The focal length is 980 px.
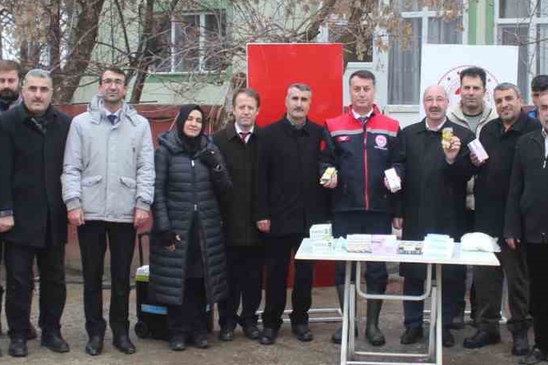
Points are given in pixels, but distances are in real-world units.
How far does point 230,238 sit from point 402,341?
1.45 metres

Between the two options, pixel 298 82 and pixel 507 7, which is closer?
pixel 298 82

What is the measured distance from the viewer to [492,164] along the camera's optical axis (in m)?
6.62

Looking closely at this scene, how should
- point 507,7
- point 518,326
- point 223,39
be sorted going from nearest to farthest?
point 518,326 → point 223,39 → point 507,7

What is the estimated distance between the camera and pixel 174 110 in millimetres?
10208

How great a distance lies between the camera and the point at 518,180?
6368 millimetres

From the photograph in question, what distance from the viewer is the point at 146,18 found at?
1136cm

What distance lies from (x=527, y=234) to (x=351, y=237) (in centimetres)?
116

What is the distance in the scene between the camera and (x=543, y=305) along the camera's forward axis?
20.9 feet

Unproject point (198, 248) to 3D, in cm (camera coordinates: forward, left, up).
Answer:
(671, 52, -45)

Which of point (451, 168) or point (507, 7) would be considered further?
point (507, 7)

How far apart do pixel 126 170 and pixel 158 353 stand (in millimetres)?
1272

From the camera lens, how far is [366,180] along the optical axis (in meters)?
6.88

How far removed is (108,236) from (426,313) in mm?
2493

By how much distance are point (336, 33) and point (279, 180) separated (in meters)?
4.27

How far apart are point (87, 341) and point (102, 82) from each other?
1837 mm

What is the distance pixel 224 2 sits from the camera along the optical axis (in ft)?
37.9

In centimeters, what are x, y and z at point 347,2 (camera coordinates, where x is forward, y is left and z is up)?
(1047, -79, 192)

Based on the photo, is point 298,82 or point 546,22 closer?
point 298,82

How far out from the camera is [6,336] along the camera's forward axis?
7170 mm

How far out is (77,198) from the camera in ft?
21.6

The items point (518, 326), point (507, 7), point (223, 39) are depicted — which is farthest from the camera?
point (507, 7)

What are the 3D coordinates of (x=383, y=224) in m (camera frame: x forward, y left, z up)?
(6.95, -0.78, -0.30)
